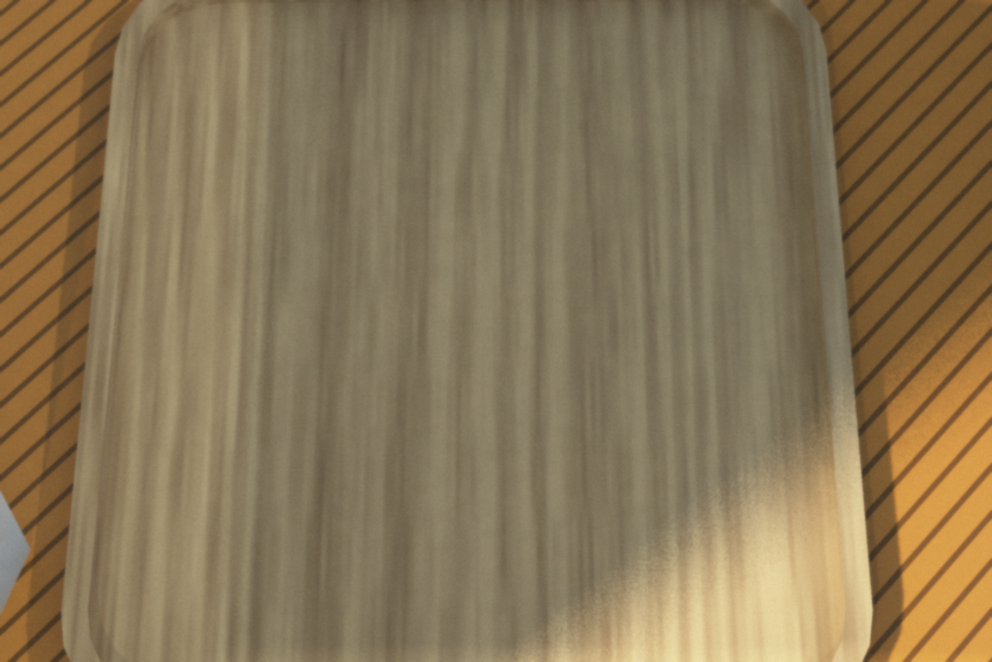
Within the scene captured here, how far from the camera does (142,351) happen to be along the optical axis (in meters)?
0.66

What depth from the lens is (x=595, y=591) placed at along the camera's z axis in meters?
0.63

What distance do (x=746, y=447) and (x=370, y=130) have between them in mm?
159

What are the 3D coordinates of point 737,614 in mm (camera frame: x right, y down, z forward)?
(68, 80, 623)

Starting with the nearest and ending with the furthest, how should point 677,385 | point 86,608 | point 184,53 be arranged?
point 86,608
point 677,385
point 184,53

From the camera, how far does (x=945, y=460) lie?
0.65 m

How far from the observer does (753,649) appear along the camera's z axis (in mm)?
618

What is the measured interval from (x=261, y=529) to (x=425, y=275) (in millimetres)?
95

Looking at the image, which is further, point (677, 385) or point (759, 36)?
point (759, 36)

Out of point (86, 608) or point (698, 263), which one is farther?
point (698, 263)

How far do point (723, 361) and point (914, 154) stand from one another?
9.8 centimetres

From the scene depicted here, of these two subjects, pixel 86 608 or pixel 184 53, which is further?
pixel 184 53

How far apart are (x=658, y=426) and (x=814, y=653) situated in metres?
0.08

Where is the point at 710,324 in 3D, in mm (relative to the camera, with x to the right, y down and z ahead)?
(65, -2, 666)

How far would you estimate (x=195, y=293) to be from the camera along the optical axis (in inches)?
26.47

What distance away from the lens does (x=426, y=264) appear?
676 mm

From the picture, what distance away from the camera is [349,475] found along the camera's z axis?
0.64 metres

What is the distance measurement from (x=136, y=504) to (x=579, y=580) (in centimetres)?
13.0

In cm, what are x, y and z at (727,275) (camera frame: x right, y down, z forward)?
(7.1, -1.7, 67.4)

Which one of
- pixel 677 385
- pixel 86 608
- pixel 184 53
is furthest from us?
pixel 184 53

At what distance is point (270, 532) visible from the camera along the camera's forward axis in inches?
25.04

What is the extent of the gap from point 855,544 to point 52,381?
0.24m

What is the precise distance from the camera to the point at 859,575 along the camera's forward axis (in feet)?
2.03
